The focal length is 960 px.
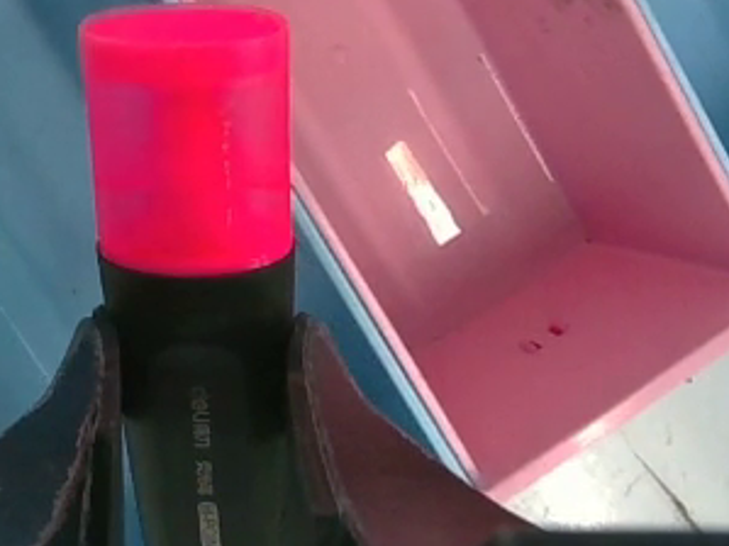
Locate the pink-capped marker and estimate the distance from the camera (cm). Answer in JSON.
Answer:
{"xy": [188, 220], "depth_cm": 11.8}

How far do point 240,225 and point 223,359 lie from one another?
0.020 meters

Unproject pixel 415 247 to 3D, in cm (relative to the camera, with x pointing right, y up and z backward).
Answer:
(1.3, 0.7, -25.4)

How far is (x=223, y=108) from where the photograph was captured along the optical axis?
11.2 cm

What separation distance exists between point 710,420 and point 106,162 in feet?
0.731

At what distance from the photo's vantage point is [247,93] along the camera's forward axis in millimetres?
113

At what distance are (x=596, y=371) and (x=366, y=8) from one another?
0.347 feet

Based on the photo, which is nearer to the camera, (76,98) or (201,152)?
(201,152)

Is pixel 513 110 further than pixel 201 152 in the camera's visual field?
Yes

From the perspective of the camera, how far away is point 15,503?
7.7cm

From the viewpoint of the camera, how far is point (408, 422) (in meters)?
0.187

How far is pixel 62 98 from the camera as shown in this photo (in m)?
0.224

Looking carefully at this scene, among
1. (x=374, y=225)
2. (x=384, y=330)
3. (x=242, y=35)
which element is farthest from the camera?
(x=374, y=225)

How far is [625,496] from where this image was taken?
0.937 feet

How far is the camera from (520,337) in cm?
23.5

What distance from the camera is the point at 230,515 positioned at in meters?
0.144

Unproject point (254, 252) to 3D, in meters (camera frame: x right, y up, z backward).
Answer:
(-0.014, 0.003, -0.124)

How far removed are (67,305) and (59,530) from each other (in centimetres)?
16.7
